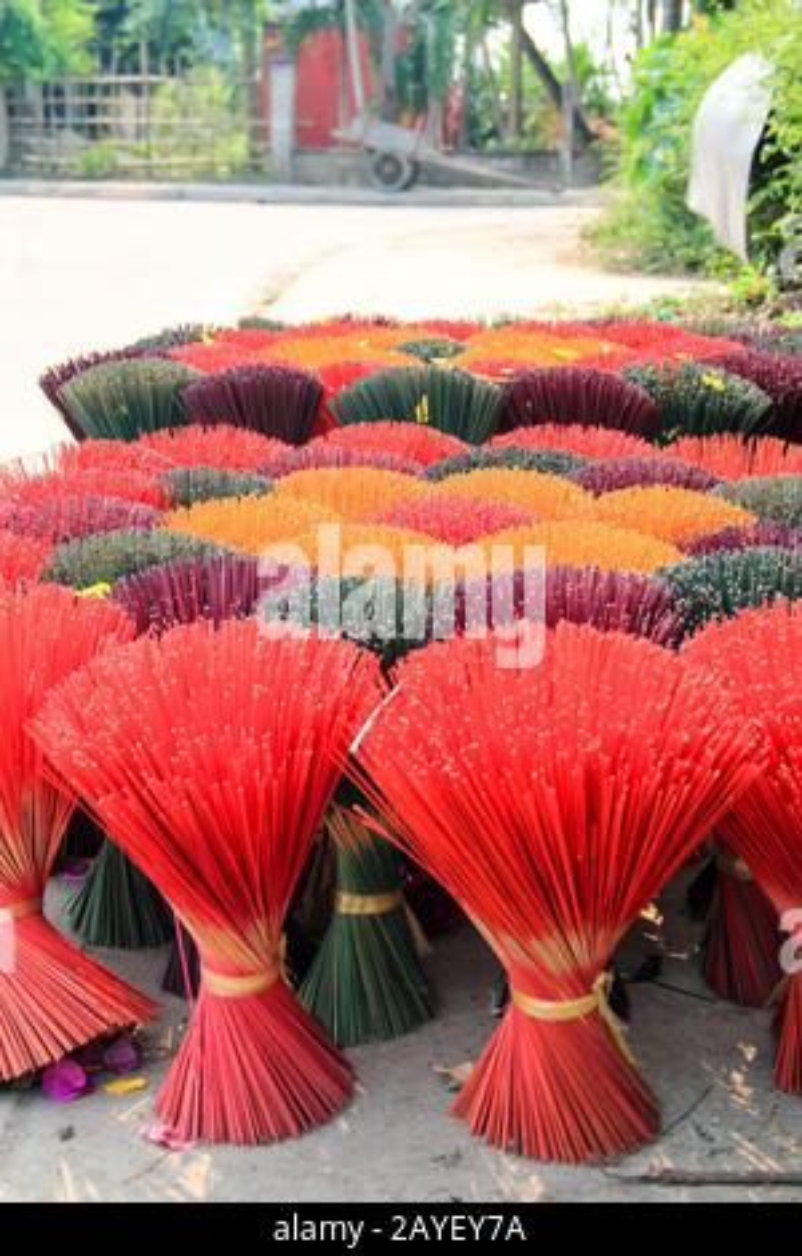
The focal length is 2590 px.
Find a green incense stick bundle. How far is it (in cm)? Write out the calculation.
Location: (367, 947)
Opposite edges: (354, 816), (372, 1040)
Apparent span = √((372 − 354)² + (1040 − 816)²) = 225 px
Real span ≈ 18.9 cm
Distance = focal length × real span / apparent span = 2590 × 18.9 / 225 = 217.6 cm
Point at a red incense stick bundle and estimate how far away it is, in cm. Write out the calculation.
Location: (554, 848)
Opposite edges: (554, 634), (560, 1158)
Apparent span = √((560 − 554)² + (1158 − 634)²) = 524 px
Real span ≈ 39.0 cm
Distance = focal length × real span / apparent span = 2590 × 39.0 / 524 = 192.8 cm
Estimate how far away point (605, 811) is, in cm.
188.1
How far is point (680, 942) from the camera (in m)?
2.314
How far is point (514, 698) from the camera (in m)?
1.943
